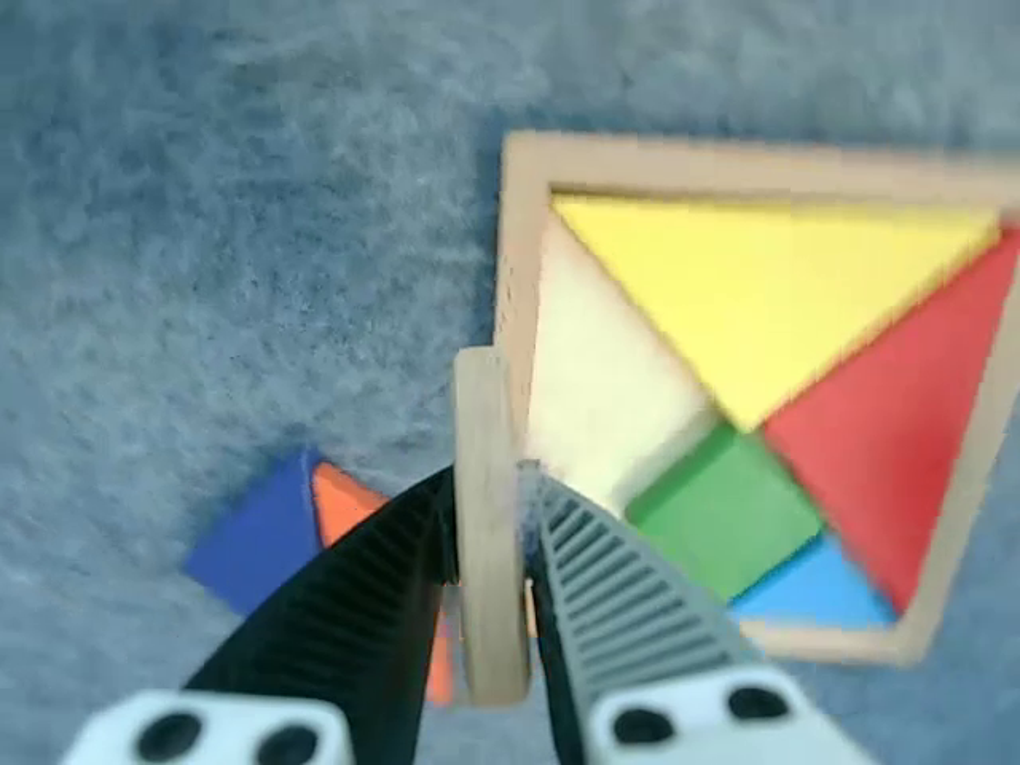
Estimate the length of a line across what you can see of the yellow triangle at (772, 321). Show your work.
Physical span ≈ 4.6 cm
Endpoints: (769, 414), (776, 202)
Apparent span = √((776 − 769)² + (414 − 202)²) = 212 px
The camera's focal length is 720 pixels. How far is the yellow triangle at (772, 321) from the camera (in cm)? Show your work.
Distance from the camera = focal length × physical span ÷ apparent span = 720 × 4.6 ÷ 212 = 15.6 cm
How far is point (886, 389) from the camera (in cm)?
16.2
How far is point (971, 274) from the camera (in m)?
0.15
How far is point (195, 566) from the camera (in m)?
0.18
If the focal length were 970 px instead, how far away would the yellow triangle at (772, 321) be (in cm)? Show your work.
Distance from the camera = focal length × physical span ÷ apparent span = 970 × 4.6 ÷ 212 = 21.0 cm
